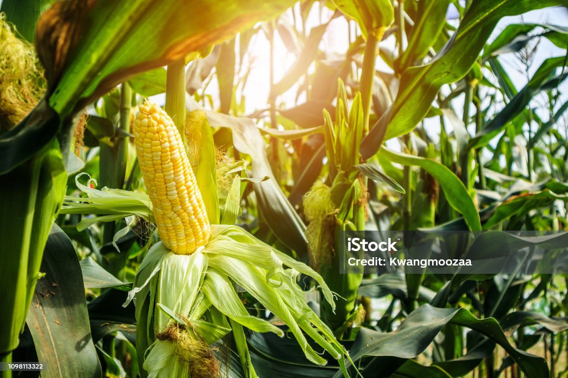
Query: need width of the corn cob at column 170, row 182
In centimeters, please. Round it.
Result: I'd say 5 cm.
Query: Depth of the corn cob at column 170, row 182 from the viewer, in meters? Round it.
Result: Roughly 0.54 m.
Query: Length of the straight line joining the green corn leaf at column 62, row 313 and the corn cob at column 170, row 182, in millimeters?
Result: It's about 176 mm.
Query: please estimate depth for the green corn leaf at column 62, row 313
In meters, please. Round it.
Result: Maybe 0.57 m.
